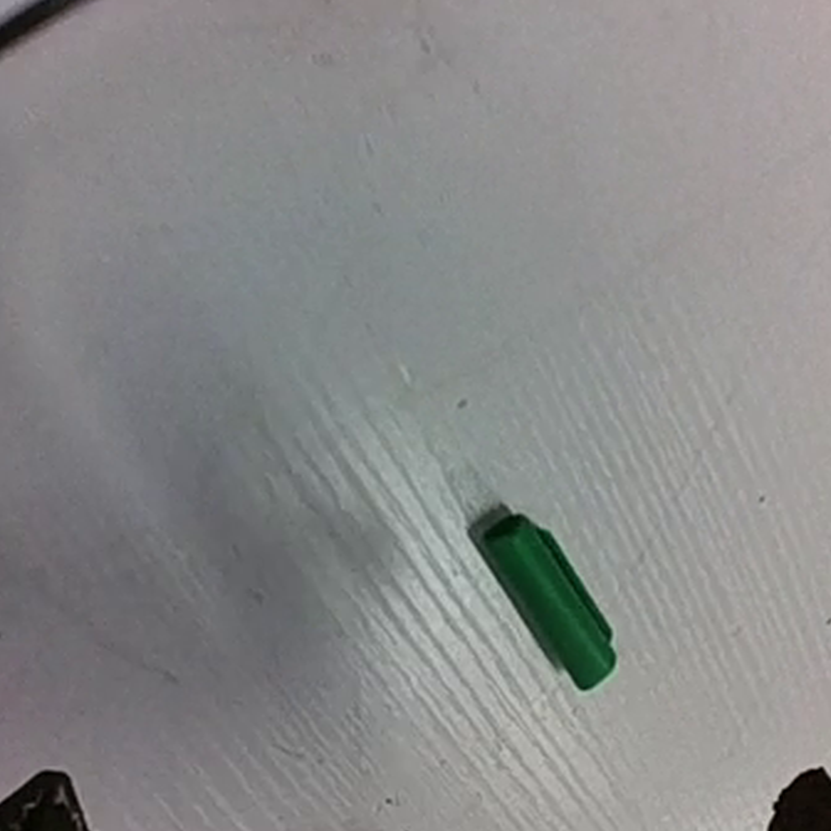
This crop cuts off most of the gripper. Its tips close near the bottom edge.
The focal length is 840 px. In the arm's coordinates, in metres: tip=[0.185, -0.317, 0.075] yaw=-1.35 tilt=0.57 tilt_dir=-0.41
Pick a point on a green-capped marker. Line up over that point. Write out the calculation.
Green-capped marker: at (562, 614)
Going straight down, the gripper lands at: (309, 649)
Offset right in the image ≈ 0.053 m
Offset up in the image ≈ 0.006 m
Image right, in the arm's axes = (cos(yaw), sin(yaw)) = (cos(-1.35), sin(-1.35)) = (0.219, -0.976)
Image up, in the arm's axes = (-sin(yaw), cos(yaw)) = (0.976, 0.219)
Move = offset right · image right + offset up · image up = 0.053 · (0.219, -0.976) + 0.006 · (0.976, 0.219) = (0.017, -0.050) m
New position = tip + move = (0.185, -0.317) + (0.017, -0.050) = (0.202, -0.367) m
Length of the move = √(0.017² + (-0.050)²) = 0.053 m
Lined up already (within 0.02 m)? 0.053 ≥ 0.02, so no
